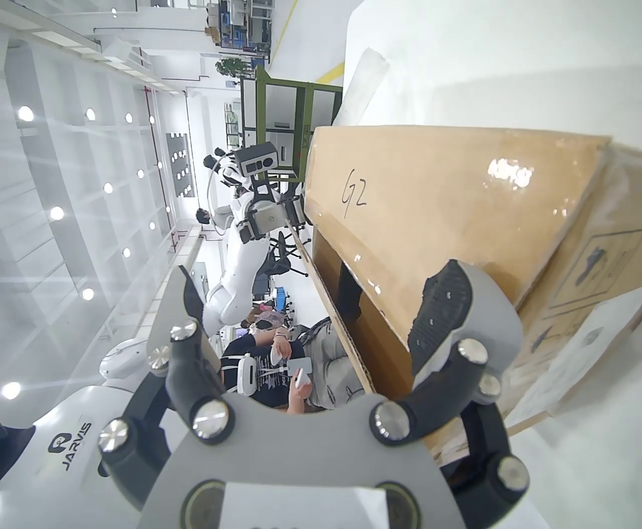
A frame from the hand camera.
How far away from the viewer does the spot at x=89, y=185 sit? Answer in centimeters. Roughly 432.6 cm.
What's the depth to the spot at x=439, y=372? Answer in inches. 2.6 in or so.
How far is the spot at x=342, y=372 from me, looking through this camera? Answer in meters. Estimated at 0.958 m.
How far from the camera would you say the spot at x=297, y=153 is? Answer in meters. 1.842 m or so.
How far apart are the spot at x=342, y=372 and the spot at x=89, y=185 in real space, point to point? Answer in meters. Roughly 5.778 m.
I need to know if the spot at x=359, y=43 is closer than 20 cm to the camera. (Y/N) N
